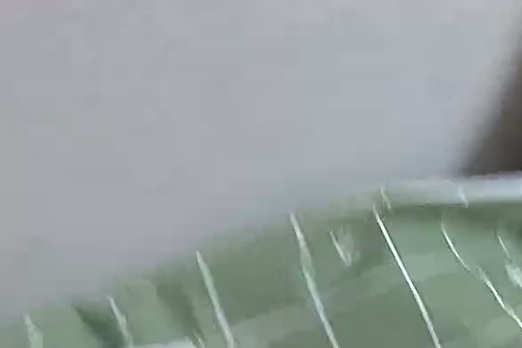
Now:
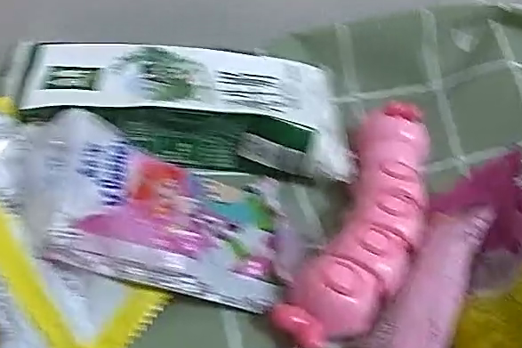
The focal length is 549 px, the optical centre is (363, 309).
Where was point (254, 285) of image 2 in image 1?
out of view
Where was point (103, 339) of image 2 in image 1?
out of view
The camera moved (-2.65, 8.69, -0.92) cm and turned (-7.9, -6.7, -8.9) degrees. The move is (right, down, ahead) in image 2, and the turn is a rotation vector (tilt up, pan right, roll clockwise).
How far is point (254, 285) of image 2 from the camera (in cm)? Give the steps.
Match in image 1: out of view, so can't triangulate
Estimated depth: about 19.7 cm
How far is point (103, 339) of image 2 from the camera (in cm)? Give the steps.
Match in image 1: out of view, so can't triangulate
Estimated depth: about 17.2 cm
